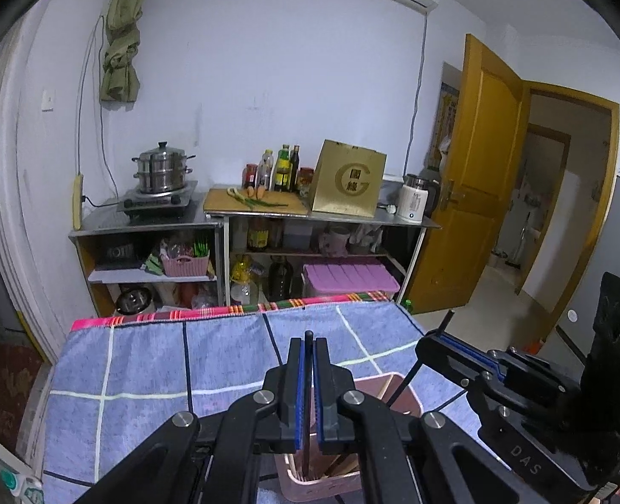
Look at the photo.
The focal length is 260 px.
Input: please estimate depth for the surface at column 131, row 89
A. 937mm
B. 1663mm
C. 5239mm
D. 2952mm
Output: A
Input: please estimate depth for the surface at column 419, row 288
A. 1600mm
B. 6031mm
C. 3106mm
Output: A
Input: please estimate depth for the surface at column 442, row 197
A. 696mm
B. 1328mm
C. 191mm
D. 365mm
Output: B
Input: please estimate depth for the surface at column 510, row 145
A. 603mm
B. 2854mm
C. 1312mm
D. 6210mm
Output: C
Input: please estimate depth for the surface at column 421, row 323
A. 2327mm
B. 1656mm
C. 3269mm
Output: B
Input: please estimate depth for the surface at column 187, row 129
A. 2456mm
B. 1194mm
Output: B
